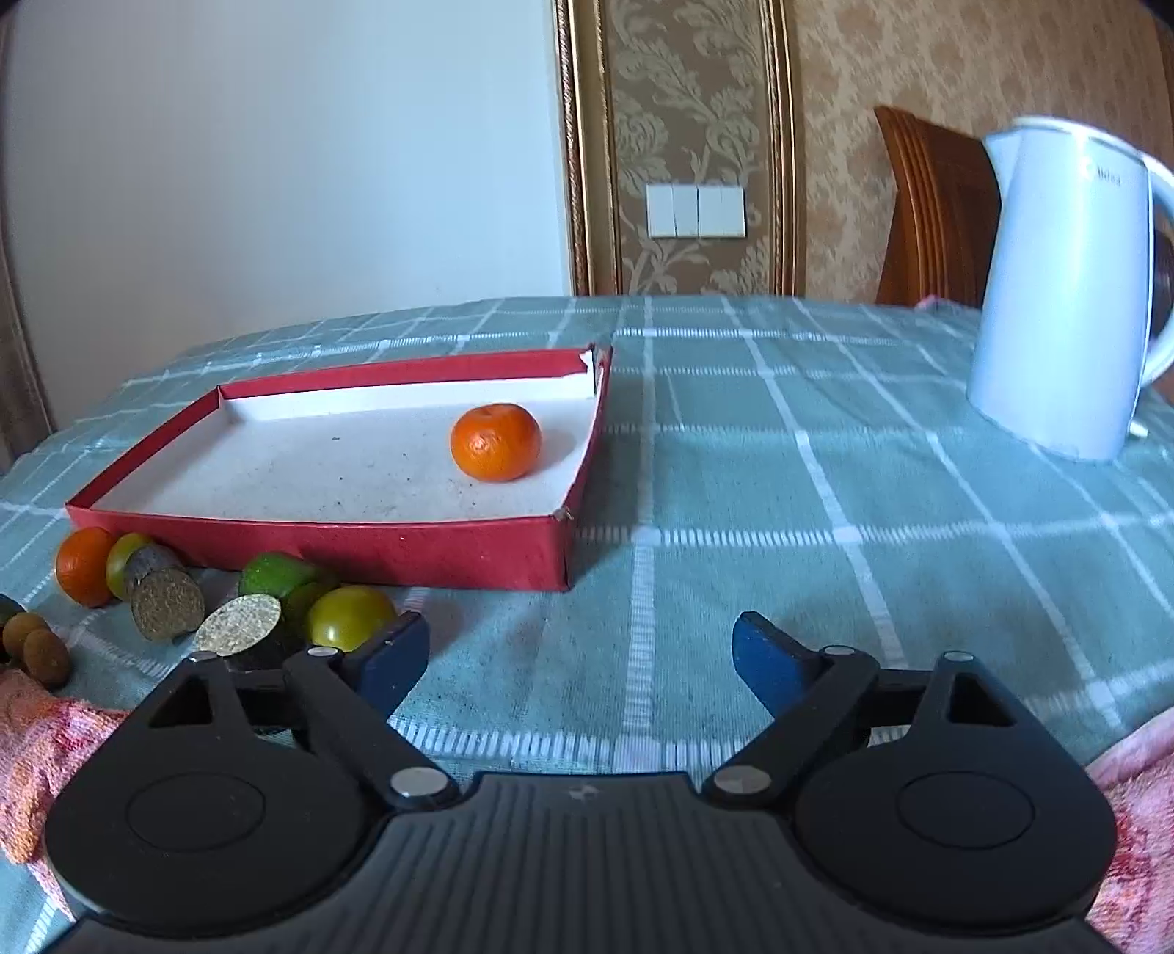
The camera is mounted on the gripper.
(1) If a scanner swept across the photo starting from its right edge, which would it reach first, the white kettle or the small orange located at [495, 442]?
Solution: the white kettle
(2) Sweeping the white kettle away from the small orange located at [495, 442] means moving it which way in the image, right or left?
Solution: right
